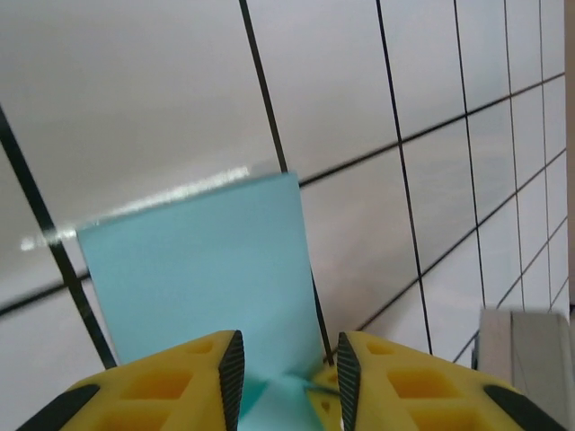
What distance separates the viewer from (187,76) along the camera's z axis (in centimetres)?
13.9

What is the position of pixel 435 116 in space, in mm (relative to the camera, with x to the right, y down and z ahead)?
(110, -75, 260)

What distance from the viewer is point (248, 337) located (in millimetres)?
166

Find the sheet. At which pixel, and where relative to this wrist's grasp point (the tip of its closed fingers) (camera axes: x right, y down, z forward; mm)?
(199,270), offset (-38, -12, 54)

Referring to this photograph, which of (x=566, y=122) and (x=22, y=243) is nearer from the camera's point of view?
(x=22, y=243)

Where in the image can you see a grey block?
[525,359]

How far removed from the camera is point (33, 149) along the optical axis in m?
0.109

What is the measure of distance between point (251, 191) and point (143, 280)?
0.194 feet

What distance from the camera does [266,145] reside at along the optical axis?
16.5 cm

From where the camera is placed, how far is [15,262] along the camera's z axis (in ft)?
0.356

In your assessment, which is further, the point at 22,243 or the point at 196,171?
the point at 196,171

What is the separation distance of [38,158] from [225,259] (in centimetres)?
7.7

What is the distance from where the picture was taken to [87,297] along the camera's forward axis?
0.122 metres

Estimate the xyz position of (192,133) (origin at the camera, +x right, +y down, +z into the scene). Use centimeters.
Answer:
(-3.7, -3.4, 14.2)

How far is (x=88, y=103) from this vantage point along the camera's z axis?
118 mm

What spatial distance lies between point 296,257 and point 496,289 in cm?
27.6

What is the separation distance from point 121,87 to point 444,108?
0.231 m

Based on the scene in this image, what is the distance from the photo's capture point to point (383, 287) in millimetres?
232

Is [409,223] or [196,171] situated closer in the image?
[196,171]
